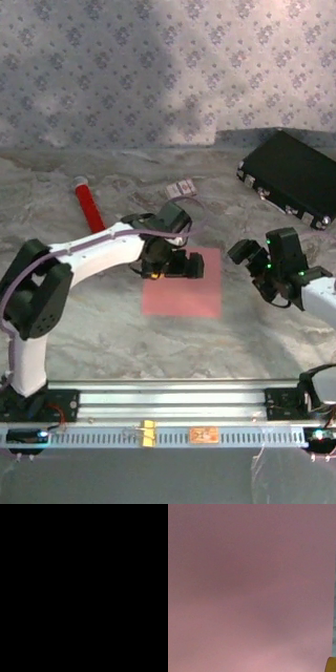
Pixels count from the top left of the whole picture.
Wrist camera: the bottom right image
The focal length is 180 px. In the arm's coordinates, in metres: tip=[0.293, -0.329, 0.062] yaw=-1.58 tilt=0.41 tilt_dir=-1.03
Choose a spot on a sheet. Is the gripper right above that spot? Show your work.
Sheet: pixel (216, 592)
Going straight down, the gripper lands at: (218, 634)
Offset right in the image ≈ 0.000 m
Offset up in the image ≈ 0.033 m
Image right, in the arm's axes = (cos(yaw), sin(yaw)) = (cos(-1.58), sin(-1.58)) = (-0.009, -1.000)
Image up, in the arm's axes = (-sin(yaw), cos(yaw)) = (1.000, -0.009)
Move = offset right · image right + offset up · image up = 0.000 · (-0.009, -1.000) + 0.033 · (1.000, -0.009) = (0.033, 0.000) m
New position = tip + move = (0.293, -0.329) + (0.033, 0.000) = (0.326, -0.329) m
Length of the move = √(0.033² + 0.000²) = 0.033 m
Lined up (within 0.02 m)? 0.033 ≥ 0.02, so no
